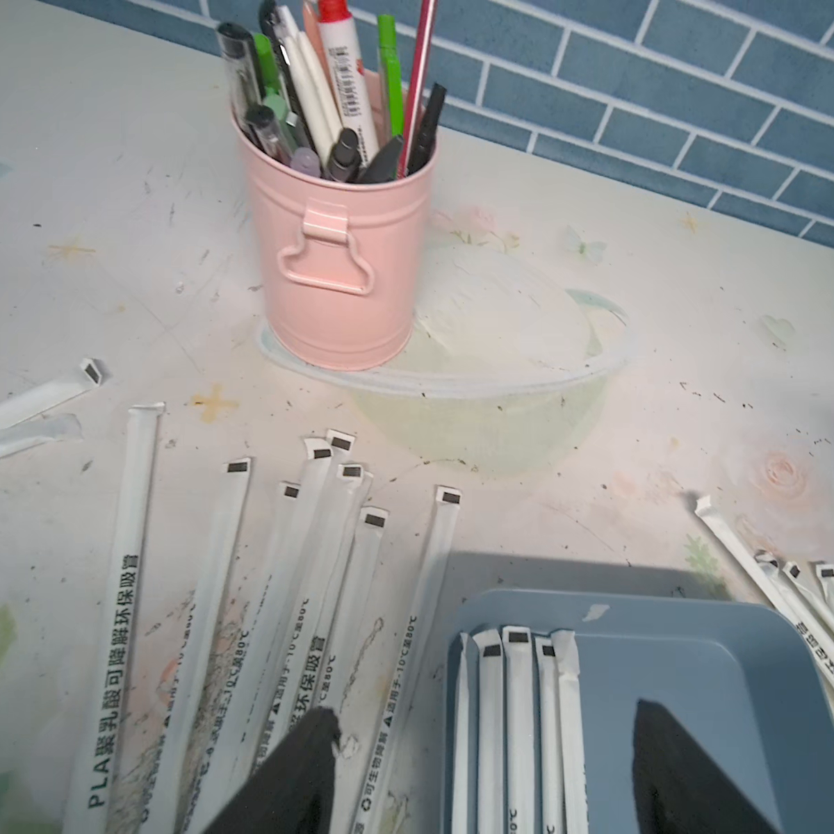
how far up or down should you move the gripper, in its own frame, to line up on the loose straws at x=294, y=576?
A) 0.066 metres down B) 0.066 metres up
A)
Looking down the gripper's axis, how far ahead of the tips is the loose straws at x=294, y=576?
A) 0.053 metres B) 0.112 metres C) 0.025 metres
B)
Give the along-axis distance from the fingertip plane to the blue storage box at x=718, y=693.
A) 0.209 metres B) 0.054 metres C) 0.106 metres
C)
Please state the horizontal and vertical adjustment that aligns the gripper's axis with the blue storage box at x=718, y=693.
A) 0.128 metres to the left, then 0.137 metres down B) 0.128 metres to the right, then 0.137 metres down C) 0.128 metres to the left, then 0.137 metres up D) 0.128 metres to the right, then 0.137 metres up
B)
